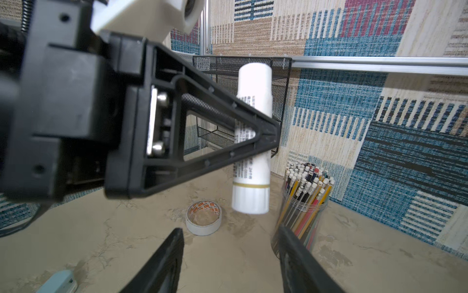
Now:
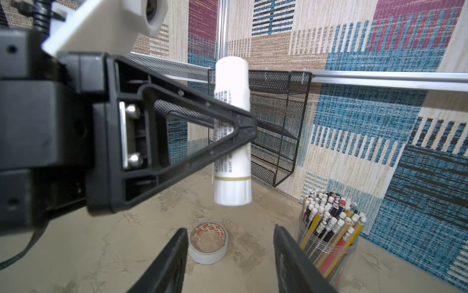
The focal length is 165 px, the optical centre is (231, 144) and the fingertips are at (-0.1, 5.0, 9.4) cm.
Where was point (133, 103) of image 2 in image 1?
[165, 91]
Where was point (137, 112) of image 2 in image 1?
[167, 102]
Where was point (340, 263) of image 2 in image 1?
[315, 219]
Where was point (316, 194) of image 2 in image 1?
[295, 166]
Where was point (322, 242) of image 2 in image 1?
[300, 203]
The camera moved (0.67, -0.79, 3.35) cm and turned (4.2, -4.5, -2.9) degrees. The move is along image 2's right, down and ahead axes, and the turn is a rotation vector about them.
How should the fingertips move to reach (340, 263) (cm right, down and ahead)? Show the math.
In image 1: (315, 219)
Lens distortion: small
Corrected for the turn = (315, 219) rotated by (-4.2, 4.5, 2.9) degrees = (331, 243)
Parallax in y = 243 - 263 = -20 px
Pixels from centre = 243 - 144 = 99 px
Depth = (focal length × move down - pixels from centre × move ahead) / parallax = (165 × (-0.79) - 99 × 3.35) / (-20) = (-130.35 - 331.65) / (-20) = -462 / (-20) = 23.1 cm
Right of the camera ≈ 15.4 cm
Down from the camera ≈ 15.7 cm
Offset = (right, down, depth) - fingertips = (15.4, 15.7, 23.1) - (-0.1, 5.0, 9.4) = (15.5, 10.7, 13.7) cm
If I closed now, would that point be between the fingertips? no
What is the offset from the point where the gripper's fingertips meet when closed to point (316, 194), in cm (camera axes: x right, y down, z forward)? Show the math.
In image 1: (295, 166)
Lens distortion: small, but non-square pixels can throw off triangulation
Depth by eye ≈ 27.1 cm
Right of the camera ≈ 13.9 cm
Down from the camera ≈ 7.8 cm
Offset = (right, down, depth) - fingertips = (13.9, 7.8, 27.1) - (-0.1, 5.0, 9.4) = (14.0, 2.8, 17.7) cm
If I closed now, would that point be between the fingertips? no
